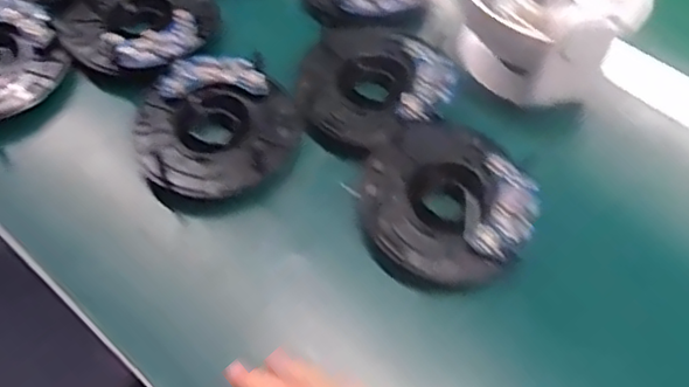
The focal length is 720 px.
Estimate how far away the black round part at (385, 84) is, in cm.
47.7
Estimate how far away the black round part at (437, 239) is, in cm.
42.8
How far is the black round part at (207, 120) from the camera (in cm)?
45.7
